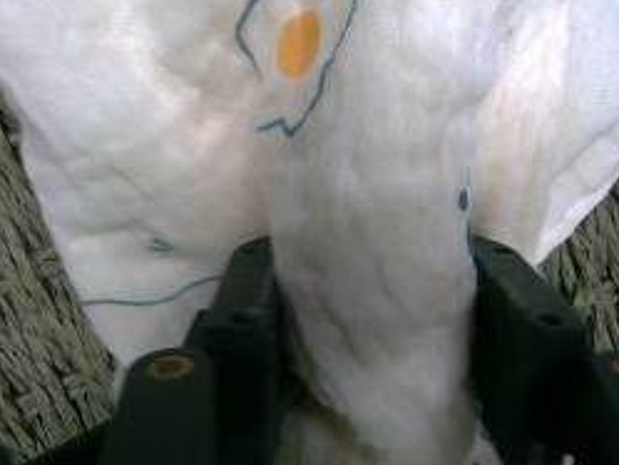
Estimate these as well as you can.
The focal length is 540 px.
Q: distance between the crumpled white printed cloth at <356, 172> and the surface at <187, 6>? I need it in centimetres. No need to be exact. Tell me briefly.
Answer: Close to 4 cm.
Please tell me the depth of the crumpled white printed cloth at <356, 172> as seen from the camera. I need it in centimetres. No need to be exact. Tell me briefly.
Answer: 8 cm, roughly.
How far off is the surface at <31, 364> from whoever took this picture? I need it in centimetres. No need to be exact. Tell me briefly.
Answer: Depth: 11 cm.
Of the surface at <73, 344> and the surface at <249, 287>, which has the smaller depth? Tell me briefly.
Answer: That's the surface at <249, 287>.
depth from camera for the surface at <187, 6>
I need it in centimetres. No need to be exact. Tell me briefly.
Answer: Close to 8 cm.
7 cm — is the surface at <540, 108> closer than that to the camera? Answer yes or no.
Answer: No
